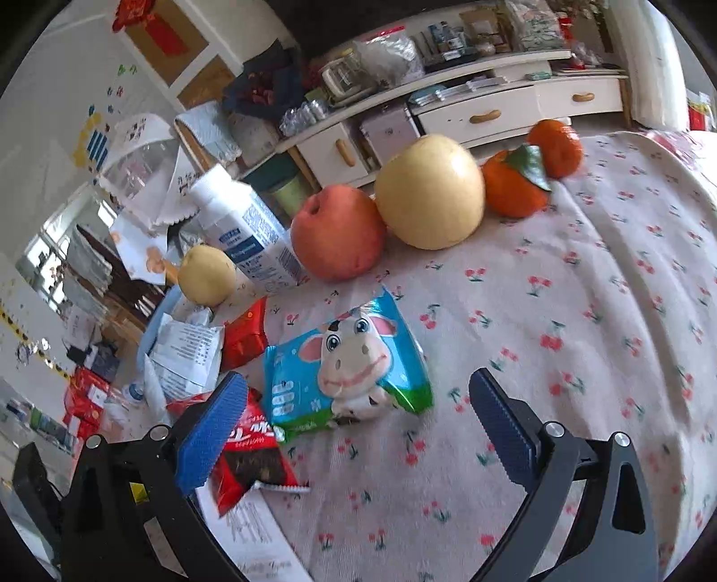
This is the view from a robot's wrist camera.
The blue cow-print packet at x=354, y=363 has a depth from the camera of 14 centimeters.
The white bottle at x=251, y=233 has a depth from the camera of 22 centimeters.
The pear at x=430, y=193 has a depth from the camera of 16 centimeters.
